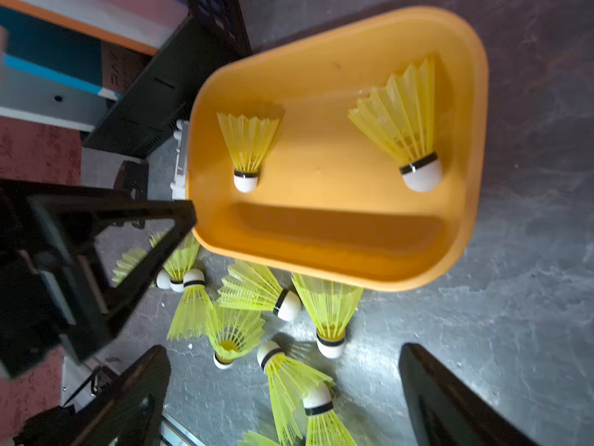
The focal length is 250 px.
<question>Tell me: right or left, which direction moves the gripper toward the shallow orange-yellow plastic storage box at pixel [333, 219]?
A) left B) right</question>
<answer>B</answer>
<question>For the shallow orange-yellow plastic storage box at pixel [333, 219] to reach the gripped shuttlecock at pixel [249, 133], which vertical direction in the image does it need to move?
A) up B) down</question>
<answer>A</answer>
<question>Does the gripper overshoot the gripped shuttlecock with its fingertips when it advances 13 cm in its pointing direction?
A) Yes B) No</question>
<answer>B</answer>
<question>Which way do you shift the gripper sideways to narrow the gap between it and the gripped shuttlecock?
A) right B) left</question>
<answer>B</answer>
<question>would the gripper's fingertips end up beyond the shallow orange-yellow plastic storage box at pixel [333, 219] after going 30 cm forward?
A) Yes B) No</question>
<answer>A</answer>
